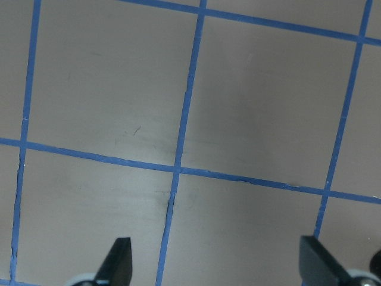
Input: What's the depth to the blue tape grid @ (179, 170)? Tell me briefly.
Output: I'd say 0.434 m.
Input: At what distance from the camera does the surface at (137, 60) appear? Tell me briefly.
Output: 0.412 m or so.
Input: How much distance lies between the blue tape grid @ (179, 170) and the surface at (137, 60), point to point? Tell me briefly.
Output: Just about 0.179 m.
